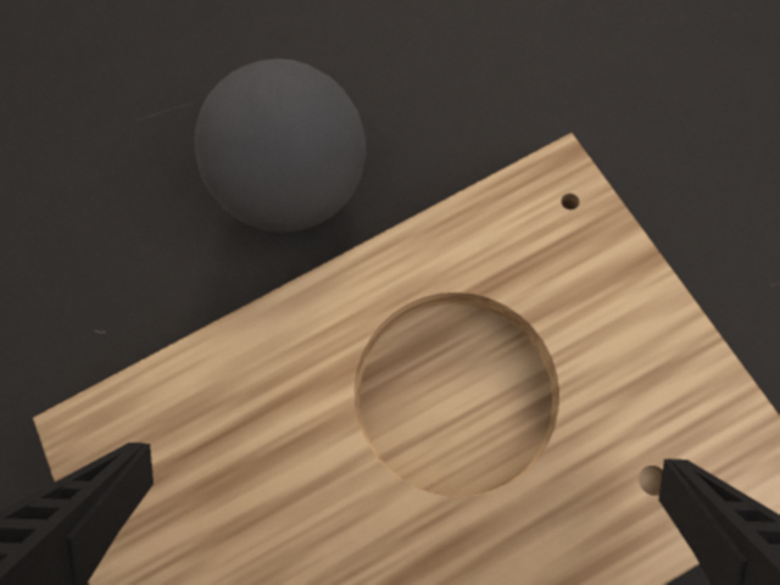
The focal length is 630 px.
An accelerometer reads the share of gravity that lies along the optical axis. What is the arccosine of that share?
approximately 18 deg
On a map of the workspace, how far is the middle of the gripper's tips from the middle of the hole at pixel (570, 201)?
approximately 8 cm
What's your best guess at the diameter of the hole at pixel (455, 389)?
approximately 5 cm
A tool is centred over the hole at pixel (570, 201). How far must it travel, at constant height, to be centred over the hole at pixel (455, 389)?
approximately 5 cm
